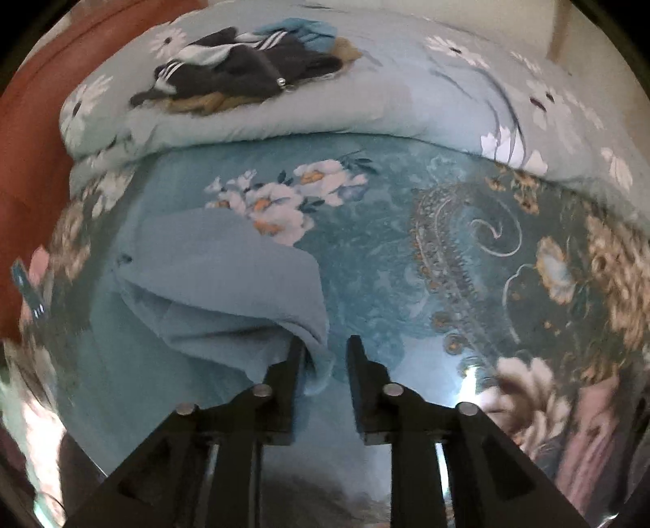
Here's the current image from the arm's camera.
Looking at the folded floral quilt at pixel x=366, y=102 and the spot at x=184, y=156, what sits nearer the lens is the folded floral quilt at pixel x=366, y=102.
The distance separating the spot at x=466, y=373 and the folded floral quilt at pixel x=366, y=102 is roughly 0.356m.
The picture puts the spot at x=525, y=285 at a depth of 0.207m.
